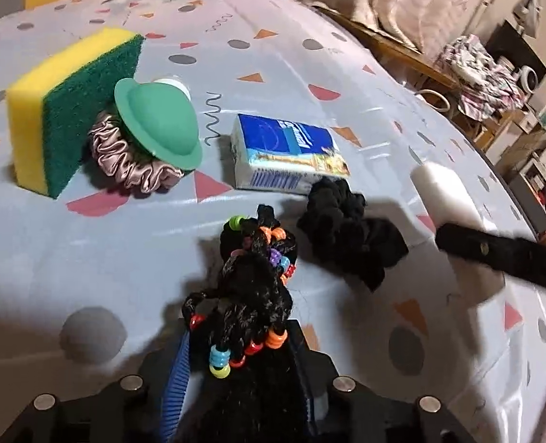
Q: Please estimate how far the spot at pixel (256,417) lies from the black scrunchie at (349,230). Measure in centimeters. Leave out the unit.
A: 10.2
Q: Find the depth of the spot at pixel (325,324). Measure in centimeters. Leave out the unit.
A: 14.7
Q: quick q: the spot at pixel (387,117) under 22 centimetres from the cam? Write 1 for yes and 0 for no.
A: 0
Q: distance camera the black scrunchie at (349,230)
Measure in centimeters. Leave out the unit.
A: 15.3
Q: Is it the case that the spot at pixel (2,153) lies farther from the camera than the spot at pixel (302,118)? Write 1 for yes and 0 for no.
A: 0
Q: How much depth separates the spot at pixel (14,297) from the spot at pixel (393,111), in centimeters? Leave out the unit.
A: 27.2
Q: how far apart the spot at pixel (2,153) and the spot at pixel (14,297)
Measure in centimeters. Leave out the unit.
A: 11.3
